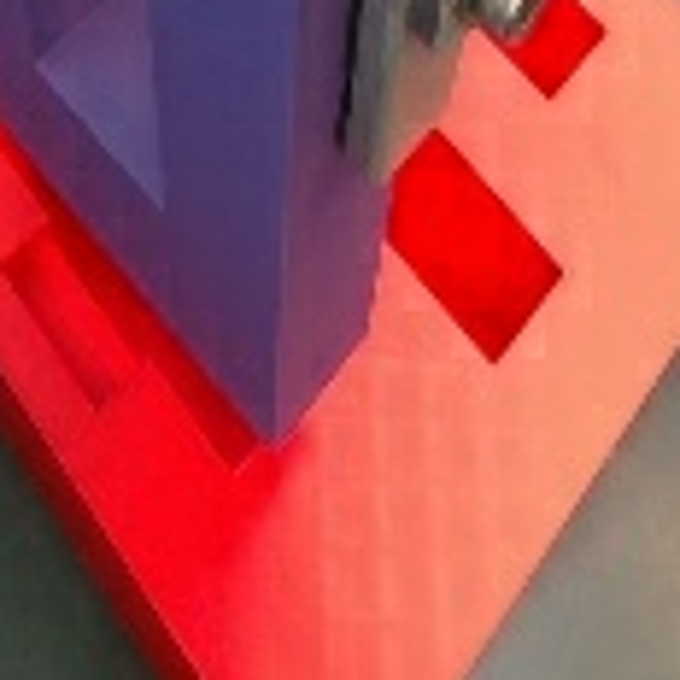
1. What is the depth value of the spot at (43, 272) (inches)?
about 10.0 inches
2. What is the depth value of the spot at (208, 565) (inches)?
about 8.6 inches
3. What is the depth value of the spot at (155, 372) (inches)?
about 9.1 inches
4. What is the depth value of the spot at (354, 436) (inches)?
about 9.4 inches
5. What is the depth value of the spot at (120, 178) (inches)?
about 7.0 inches
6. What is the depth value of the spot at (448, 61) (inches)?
about 5.2 inches
